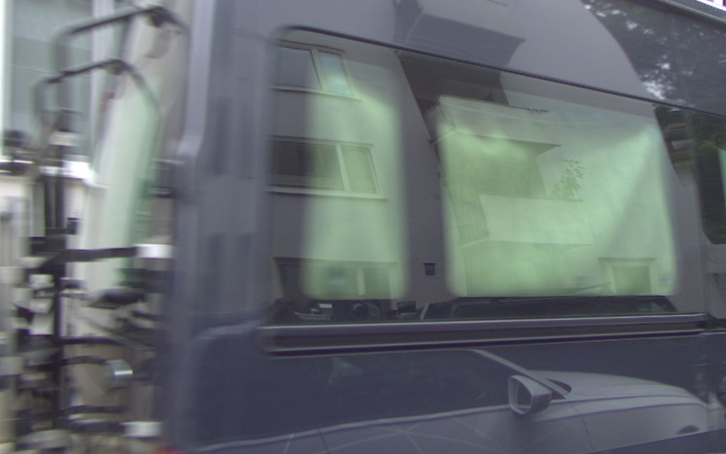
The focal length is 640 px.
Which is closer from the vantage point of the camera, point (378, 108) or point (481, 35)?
point (378, 108)

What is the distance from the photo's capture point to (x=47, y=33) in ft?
4.44

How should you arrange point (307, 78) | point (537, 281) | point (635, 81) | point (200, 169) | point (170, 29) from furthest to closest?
point (635, 81)
point (537, 281)
point (307, 78)
point (170, 29)
point (200, 169)

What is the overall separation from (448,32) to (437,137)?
304 millimetres

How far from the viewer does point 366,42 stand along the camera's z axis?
1395 mm

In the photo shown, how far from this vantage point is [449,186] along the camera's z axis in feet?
4.92

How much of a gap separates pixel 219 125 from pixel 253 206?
16cm

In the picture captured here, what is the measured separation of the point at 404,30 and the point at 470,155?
31 cm

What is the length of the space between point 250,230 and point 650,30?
1445mm

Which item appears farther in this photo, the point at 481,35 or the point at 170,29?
the point at 481,35

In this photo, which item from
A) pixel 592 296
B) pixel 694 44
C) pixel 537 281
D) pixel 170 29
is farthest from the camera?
pixel 694 44

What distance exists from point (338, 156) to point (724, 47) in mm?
1559

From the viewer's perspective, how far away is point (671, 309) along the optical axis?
176 cm

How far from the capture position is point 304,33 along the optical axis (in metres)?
1.36

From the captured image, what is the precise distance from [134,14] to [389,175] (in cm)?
83

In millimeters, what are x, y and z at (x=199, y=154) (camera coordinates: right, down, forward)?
(-277, -117, 1074)

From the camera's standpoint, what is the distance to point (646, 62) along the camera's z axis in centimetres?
183

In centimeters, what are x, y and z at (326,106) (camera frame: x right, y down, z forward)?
(-8, -24, 132)

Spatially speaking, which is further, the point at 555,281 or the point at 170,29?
the point at 555,281

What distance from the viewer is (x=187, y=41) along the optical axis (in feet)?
3.96

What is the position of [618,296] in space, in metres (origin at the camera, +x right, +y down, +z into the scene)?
(0.65, 0.17, 1.60)

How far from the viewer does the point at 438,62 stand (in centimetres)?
158

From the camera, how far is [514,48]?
62.4 inches
